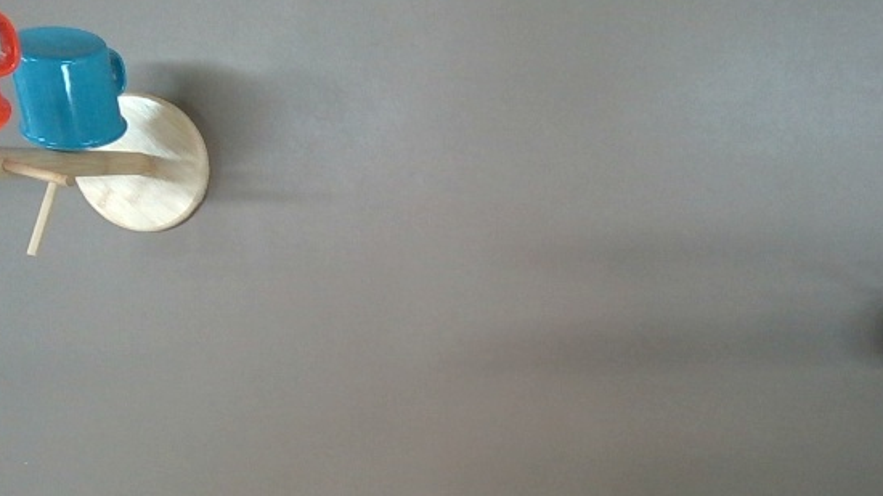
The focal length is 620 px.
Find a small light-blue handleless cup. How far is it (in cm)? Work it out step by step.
Position in the image: (69, 77)
Edges: (69, 28), (69, 150)
Apparent span = 150 - 28 = 122 px
Actual span ~ 8.9 cm
Distance from the camera = focal length * actual span / apparent span = 620 * 8.9 / 122 = 45.2 cm
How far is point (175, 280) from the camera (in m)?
0.637
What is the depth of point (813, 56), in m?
0.578
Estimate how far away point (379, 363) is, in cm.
65.4
